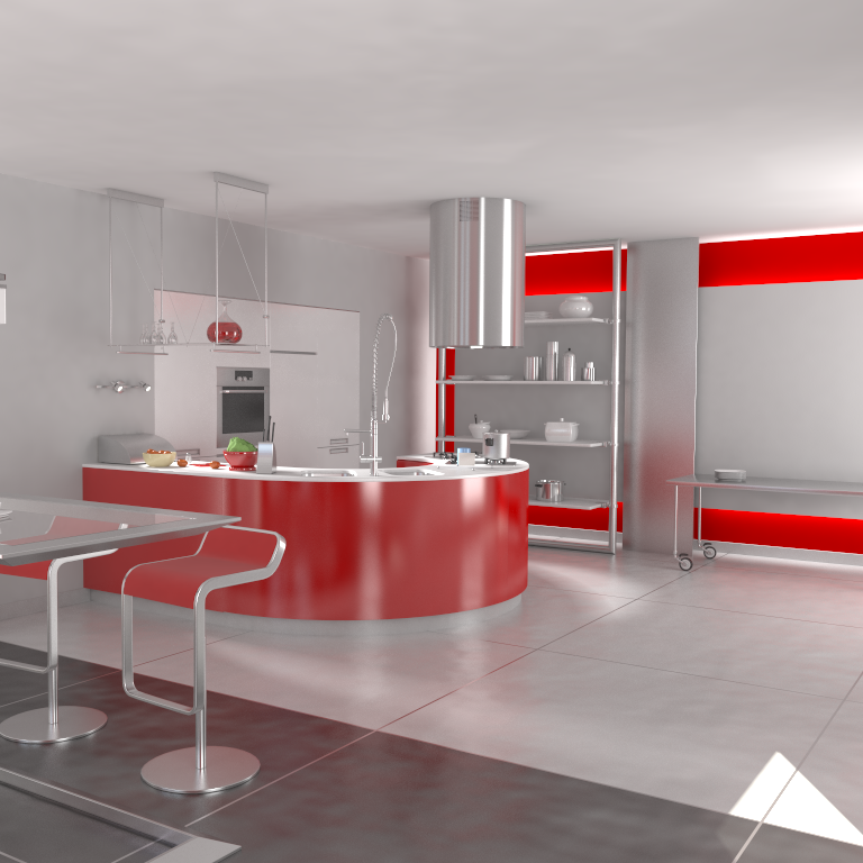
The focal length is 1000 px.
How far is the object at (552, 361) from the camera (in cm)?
841.0
